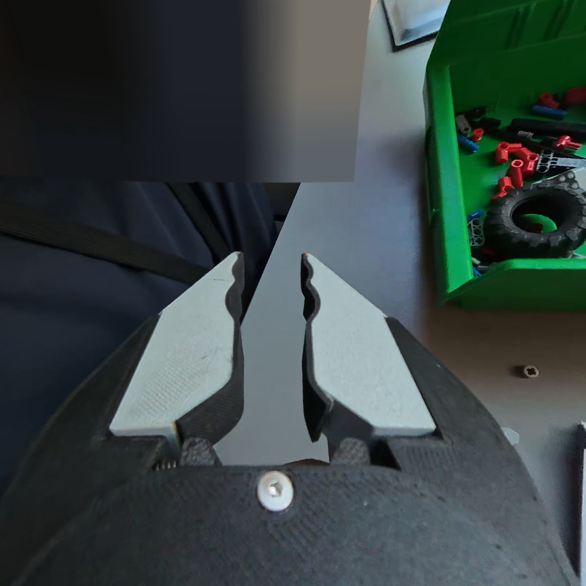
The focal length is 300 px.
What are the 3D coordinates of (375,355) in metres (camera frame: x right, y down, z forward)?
(0.022, 0.017, 0.083)

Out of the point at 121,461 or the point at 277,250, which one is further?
the point at 277,250

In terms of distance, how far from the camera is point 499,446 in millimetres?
64

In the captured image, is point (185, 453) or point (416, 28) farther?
point (416, 28)

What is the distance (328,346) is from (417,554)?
0.152ft

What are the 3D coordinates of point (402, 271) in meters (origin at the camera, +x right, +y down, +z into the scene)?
(0.088, -0.017, 0.248)

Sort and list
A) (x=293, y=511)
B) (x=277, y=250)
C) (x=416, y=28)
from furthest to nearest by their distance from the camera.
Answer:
(x=416, y=28), (x=277, y=250), (x=293, y=511)

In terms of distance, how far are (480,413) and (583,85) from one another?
321 mm

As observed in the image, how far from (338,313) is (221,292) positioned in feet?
0.133

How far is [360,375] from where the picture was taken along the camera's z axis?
77 mm

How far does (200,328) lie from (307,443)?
171 mm

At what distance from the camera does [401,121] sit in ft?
0.981

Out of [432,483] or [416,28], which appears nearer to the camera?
[432,483]

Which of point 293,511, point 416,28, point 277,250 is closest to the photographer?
point 293,511

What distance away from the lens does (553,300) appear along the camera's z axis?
0.181m

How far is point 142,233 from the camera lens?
237 mm

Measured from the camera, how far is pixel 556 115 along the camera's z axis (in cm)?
25.1

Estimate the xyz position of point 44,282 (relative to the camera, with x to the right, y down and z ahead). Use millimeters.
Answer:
(-163, -7, 186)

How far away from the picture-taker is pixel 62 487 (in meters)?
0.052

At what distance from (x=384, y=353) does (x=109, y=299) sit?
21.5cm

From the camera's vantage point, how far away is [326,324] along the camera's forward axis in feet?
0.304

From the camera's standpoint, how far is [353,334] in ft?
0.294

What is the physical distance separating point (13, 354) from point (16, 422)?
0.041 m
